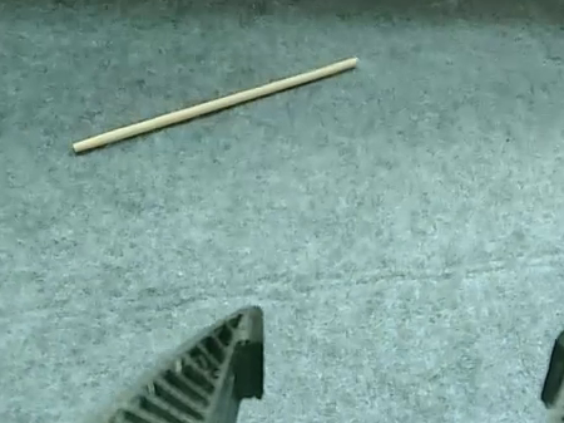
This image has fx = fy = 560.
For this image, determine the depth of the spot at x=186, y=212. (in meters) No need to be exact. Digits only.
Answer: 0.28
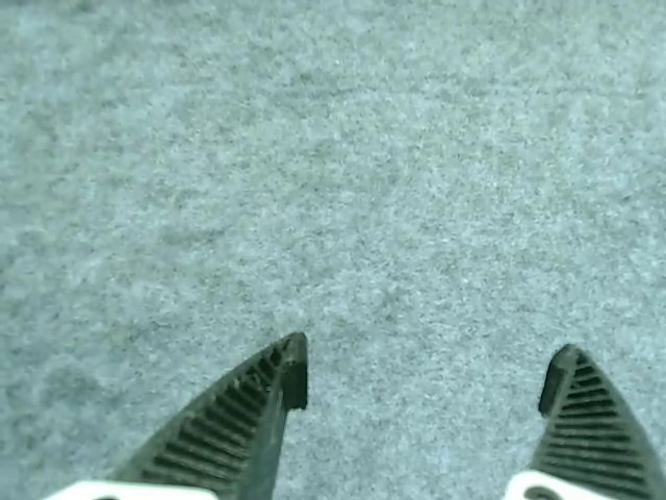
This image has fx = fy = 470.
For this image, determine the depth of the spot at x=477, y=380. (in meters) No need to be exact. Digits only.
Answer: 0.16
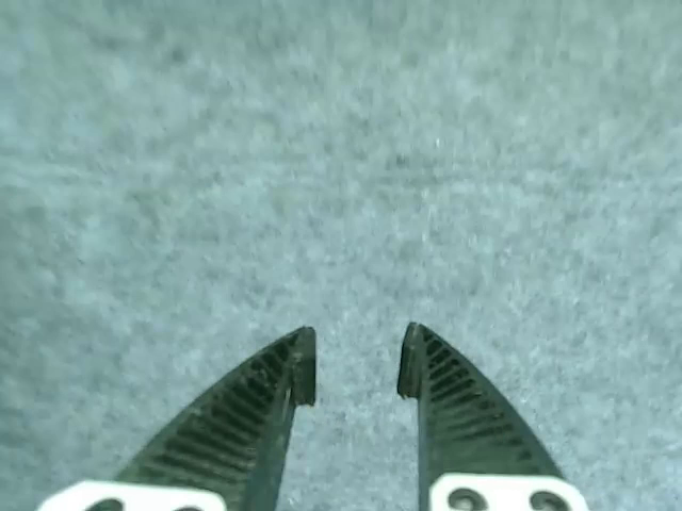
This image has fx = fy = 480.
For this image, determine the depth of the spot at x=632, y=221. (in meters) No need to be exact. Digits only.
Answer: 0.19
